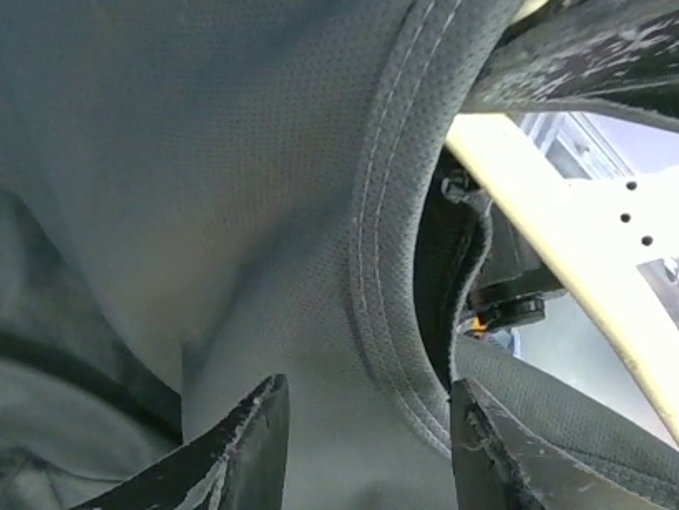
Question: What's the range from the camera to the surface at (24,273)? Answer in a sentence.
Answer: I'd estimate 15.0in.

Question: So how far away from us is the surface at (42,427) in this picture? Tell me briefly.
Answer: Estimated at 14.3in.

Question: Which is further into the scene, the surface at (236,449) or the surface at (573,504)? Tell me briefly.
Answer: Farther: the surface at (236,449)

